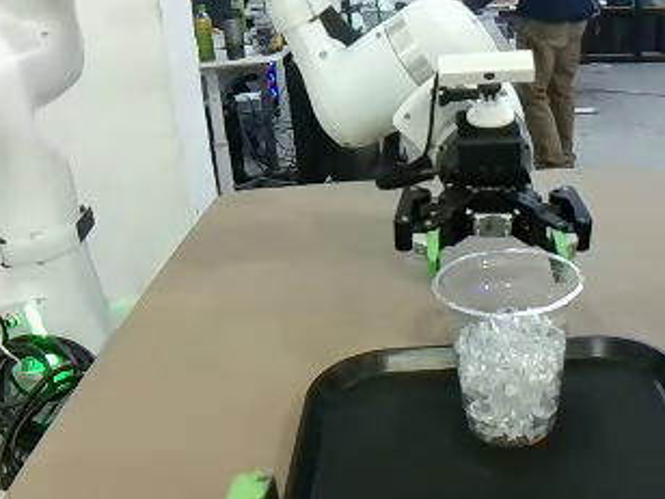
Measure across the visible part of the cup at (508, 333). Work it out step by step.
Actual size ≈ 12.2 cm
Endpoints: (508, 249), (508, 446)
Apparent size = 446 − 249 = 197 px
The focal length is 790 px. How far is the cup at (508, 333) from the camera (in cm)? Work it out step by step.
Distance from the camera = focal length × actual size / apparent size = 790 × 12.2 / 197 = 48.9 cm
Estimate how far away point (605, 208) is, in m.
0.844
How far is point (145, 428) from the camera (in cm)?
52.0
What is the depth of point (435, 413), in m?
0.511
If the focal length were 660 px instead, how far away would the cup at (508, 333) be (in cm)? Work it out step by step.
Distance from the camera = focal length × actual size / apparent size = 660 × 12.2 / 197 = 40.9 cm
